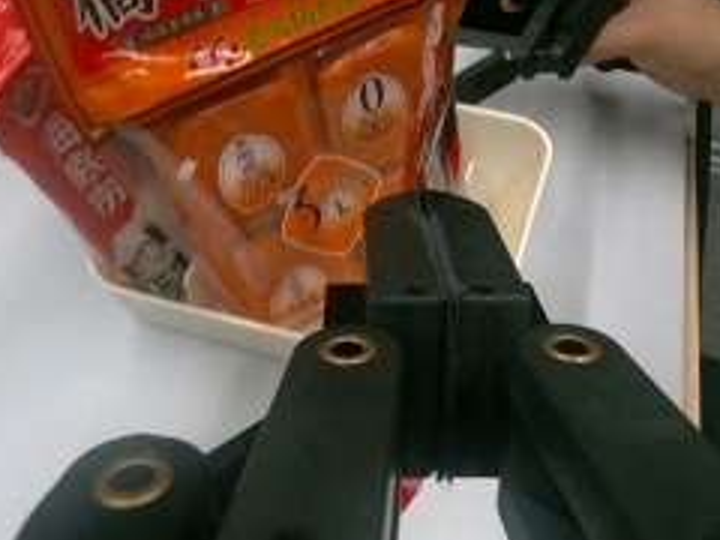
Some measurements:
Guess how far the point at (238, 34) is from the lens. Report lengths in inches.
About 10.4 in.
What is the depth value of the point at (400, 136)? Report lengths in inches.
About 13.0 in.
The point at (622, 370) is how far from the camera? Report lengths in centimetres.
About 7.3 cm.
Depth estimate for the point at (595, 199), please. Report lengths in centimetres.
About 43.6 cm.
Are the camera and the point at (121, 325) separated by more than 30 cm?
Yes.
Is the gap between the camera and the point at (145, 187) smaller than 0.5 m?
Yes.
